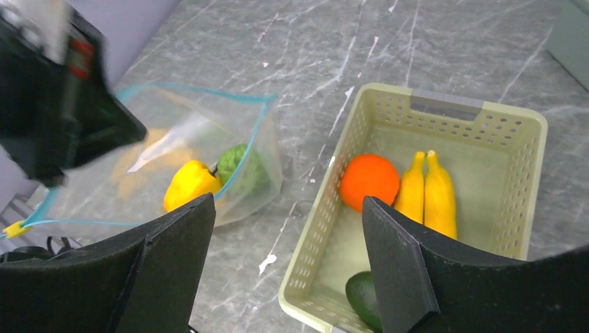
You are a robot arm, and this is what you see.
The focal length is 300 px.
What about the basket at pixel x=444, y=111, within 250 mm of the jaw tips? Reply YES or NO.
NO.
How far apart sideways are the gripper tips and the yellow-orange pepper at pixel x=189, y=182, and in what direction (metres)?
0.148 m left, more or less.
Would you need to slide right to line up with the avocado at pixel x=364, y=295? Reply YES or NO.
YES.
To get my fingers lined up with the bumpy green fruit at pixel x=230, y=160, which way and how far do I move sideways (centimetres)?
From here, 9.1 cm left.
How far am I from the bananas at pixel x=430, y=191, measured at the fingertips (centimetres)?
roughly 26.8 cm
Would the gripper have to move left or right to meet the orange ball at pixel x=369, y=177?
That's right.
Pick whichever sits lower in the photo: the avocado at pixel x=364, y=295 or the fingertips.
The avocado at pixel x=364, y=295 is lower in the photo.
